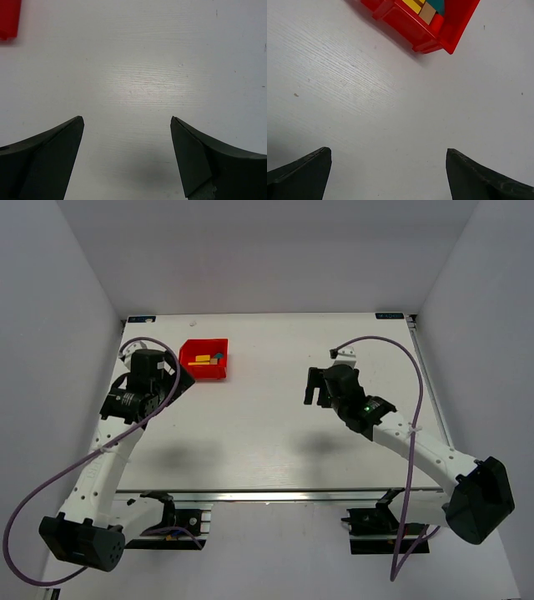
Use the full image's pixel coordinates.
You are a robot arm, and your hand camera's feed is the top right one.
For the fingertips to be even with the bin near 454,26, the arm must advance 27.7 cm.
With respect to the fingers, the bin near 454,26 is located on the right.
